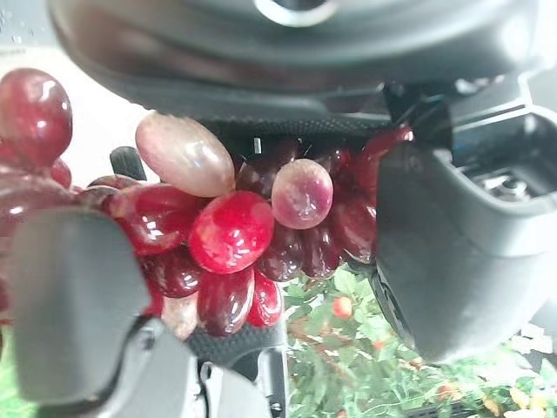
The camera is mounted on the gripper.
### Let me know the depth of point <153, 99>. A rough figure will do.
Depth: 2in.

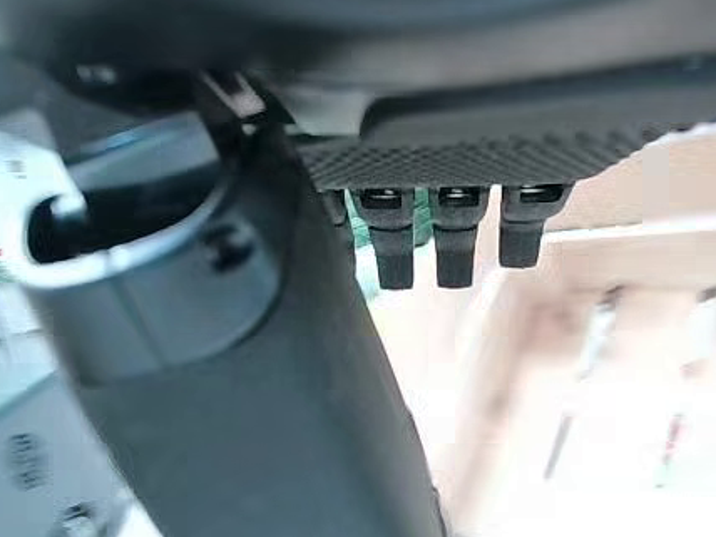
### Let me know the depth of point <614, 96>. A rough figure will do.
Depth: 2in.

